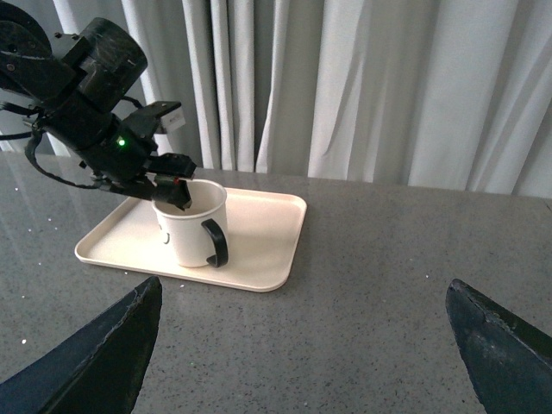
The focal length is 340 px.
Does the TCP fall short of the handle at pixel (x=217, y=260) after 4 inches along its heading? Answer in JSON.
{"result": true}

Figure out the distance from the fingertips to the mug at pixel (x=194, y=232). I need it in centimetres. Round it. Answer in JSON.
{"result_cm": 33}

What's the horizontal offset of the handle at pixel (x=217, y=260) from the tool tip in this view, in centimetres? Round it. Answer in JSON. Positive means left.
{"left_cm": 8}

